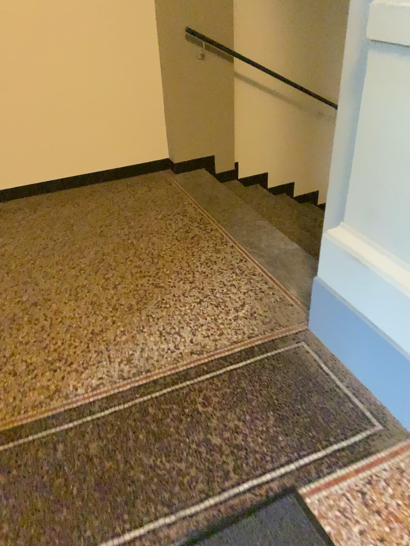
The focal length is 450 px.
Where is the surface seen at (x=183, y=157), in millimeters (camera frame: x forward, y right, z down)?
(3654, -165, -882)

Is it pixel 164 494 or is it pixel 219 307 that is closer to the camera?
pixel 164 494

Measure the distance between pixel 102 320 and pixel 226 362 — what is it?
0.67 meters

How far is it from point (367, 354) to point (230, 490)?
697 mm

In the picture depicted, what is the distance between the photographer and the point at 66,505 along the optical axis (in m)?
1.43

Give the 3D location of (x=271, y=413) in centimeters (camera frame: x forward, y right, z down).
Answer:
(168, 25, 55)

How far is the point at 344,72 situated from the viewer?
163 centimetres

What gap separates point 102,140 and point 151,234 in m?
1.03

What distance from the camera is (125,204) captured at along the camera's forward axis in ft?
10.6

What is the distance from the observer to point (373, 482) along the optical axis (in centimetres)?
144

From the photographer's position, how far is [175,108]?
3408mm

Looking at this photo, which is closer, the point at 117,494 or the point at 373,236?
the point at 117,494

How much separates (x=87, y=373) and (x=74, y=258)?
0.97 metres

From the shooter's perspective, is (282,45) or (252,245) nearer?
(252,245)

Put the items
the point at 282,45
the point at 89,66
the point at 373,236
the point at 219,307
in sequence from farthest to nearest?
the point at 282,45 > the point at 89,66 > the point at 219,307 > the point at 373,236

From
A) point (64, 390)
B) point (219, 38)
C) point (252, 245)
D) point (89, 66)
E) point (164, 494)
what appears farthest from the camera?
point (219, 38)

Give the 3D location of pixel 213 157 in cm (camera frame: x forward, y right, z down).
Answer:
(377, 8, -91)

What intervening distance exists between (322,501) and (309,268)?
1.33 metres

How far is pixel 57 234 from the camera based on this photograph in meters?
2.94

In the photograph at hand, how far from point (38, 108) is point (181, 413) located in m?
2.42

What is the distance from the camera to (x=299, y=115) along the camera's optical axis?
4059 millimetres

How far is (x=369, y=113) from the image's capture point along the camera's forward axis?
1.47 metres

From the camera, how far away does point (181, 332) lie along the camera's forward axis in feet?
6.84
